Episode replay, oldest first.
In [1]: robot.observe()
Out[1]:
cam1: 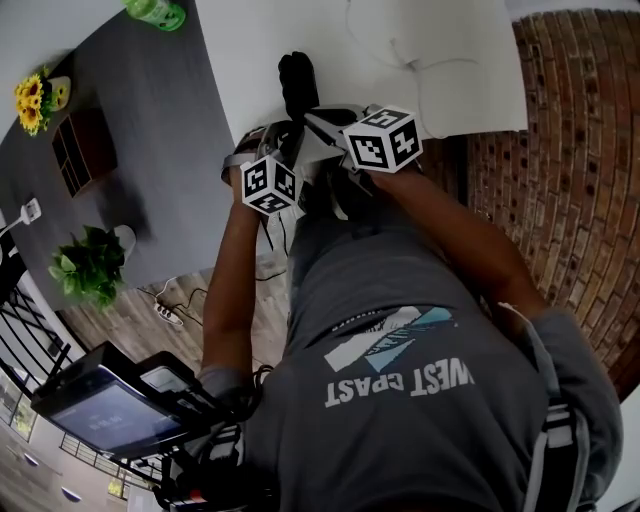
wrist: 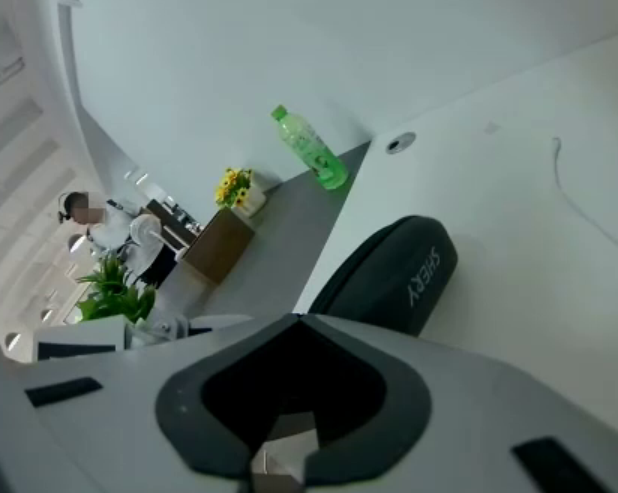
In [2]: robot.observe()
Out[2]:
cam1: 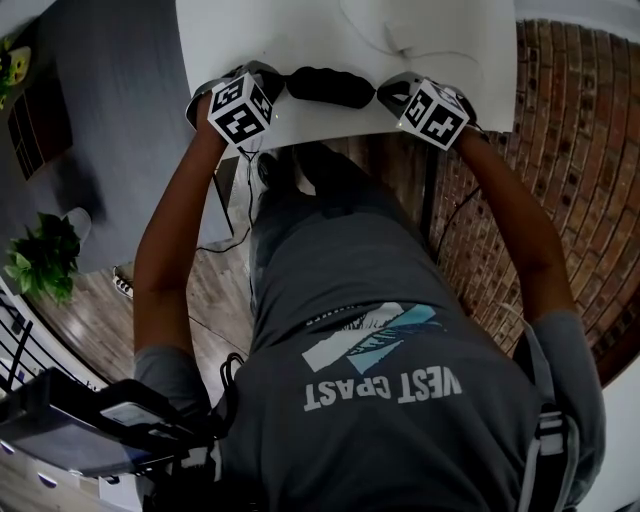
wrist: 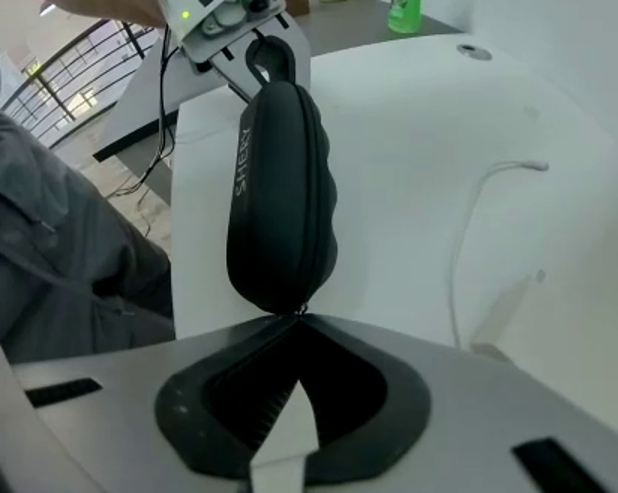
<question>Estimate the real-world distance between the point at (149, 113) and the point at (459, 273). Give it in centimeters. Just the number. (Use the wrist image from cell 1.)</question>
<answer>120.7</answer>
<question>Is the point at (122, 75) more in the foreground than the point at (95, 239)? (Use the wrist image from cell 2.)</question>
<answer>No</answer>
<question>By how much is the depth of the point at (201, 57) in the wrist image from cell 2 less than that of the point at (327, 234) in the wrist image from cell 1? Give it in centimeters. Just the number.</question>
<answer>23.6</answer>
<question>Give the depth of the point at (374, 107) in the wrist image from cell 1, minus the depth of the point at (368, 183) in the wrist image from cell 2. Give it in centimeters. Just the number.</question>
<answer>24.5</answer>
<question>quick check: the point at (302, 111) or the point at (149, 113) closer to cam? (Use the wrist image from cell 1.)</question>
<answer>point at (302, 111)</answer>
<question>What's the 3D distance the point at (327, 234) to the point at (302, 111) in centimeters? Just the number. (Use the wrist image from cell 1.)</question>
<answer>35.6</answer>
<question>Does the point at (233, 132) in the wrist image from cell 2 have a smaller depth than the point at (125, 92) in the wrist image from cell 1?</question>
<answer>Yes</answer>
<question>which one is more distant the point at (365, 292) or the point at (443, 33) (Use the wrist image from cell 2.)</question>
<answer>point at (443, 33)</answer>
